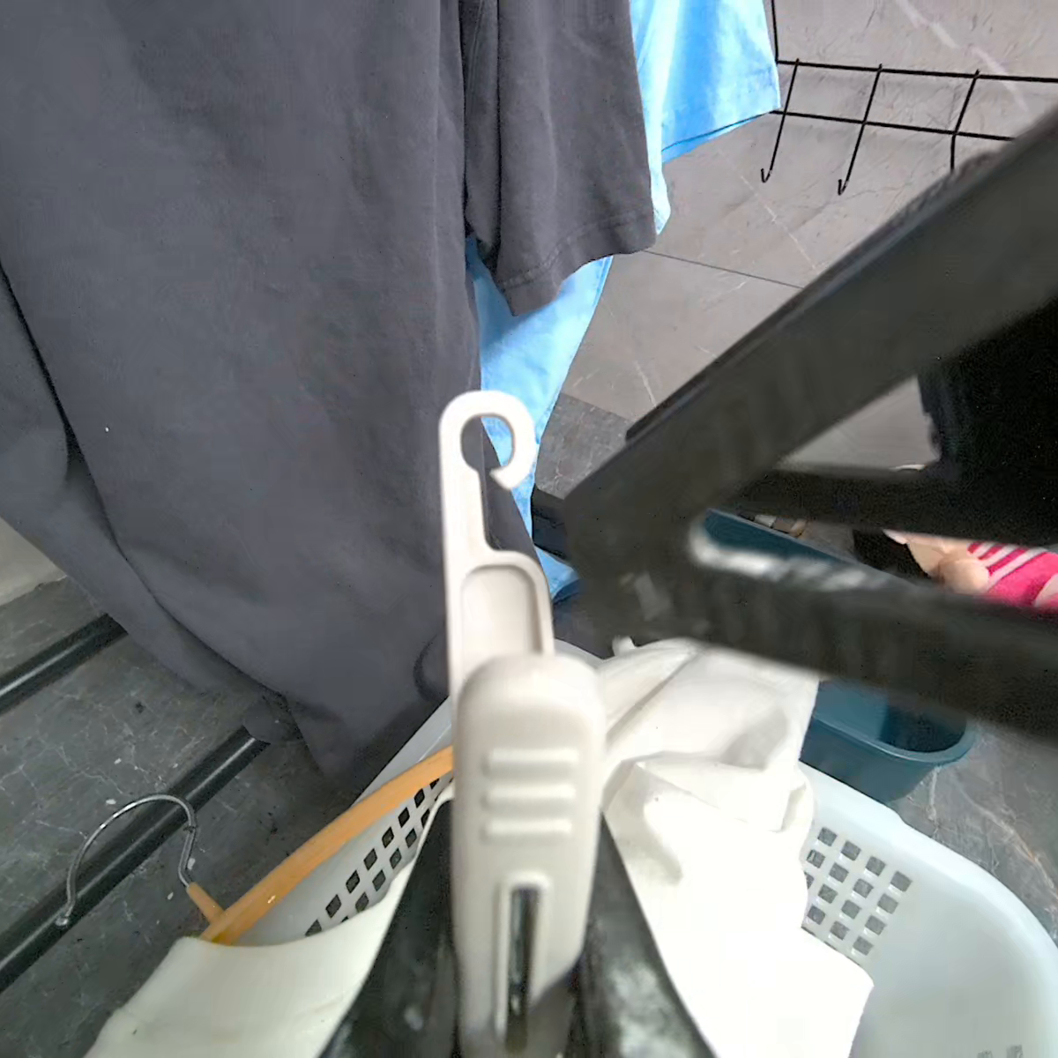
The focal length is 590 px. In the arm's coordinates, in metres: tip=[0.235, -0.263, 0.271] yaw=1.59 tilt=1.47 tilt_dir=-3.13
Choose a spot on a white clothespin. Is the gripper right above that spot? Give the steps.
White clothespin: at (525, 997)
Going straight down, the gripper lands at: (521, 840)
Gap right in the image ≈ 0.000 m
Gap up in the image ≈ -0.025 m
Image right, in the arm's axes = (cos(yaw), sin(yaw)) = (cos(1.59), sin(1.59)) = (-0.019, 1.000)
Image up, in the arm's axes = (-sin(yaw), cos(yaw)) = (-1.000, -0.019)
Move = gap right × image right + gap up × image up = 0.000 × (-0.019, 1.000) + (-0.025) × (-1.000, -0.019) = (0.025, 0.000) m
Goal = tip + move = (0.235, -0.263) + (0.025, 0.000) = (0.260, -0.263) m
Length of the move = √(0.025² + 0.000²) = 0.025 m
Lined up (within 0.02 m)? 0.025 ≥ 0.02, so no
